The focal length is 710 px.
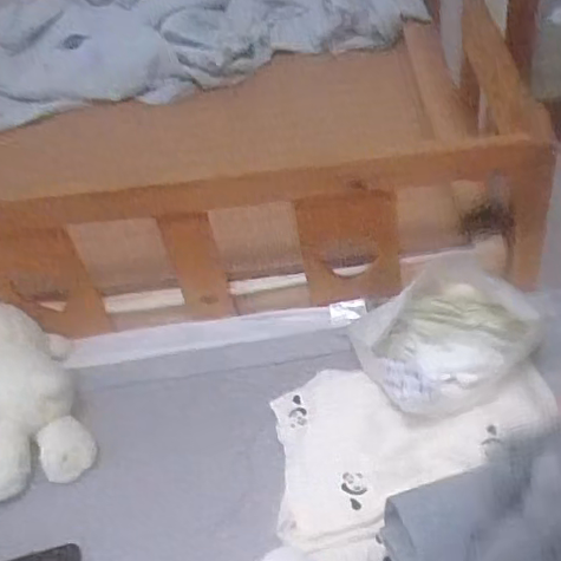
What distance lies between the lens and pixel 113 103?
152.6cm

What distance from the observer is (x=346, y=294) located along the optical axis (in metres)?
1.052

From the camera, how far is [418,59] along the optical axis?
5.163 ft

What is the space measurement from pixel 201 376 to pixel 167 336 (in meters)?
0.096

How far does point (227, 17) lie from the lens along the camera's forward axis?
152.8 centimetres

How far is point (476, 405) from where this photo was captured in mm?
794

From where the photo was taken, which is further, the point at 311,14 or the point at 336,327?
the point at 311,14

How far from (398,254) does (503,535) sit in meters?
0.640

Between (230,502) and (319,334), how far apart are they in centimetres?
27.3

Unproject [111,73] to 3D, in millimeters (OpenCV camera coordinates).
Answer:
(-323, -397, 1477)

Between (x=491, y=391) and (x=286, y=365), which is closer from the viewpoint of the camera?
(x=491, y=391)

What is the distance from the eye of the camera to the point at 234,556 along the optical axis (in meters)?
0.769

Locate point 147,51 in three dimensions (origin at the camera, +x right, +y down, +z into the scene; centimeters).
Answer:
(-25.2, -43.6, 146.0)

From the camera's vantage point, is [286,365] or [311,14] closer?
[286,365]

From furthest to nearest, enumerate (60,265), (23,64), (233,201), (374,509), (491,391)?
(23,64), (60,265), (233,201), (491,391), (374,509)

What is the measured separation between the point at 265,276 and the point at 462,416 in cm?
37.4

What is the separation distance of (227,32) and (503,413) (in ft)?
3.439

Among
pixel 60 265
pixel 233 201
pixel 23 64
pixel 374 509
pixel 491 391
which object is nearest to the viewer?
pixel 374 509

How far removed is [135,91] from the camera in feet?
4.942

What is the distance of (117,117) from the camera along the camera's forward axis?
1.576m

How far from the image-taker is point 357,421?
0.789m

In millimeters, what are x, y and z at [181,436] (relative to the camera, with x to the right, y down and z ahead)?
(-126, 200, 903)

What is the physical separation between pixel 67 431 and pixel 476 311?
526 millimetres
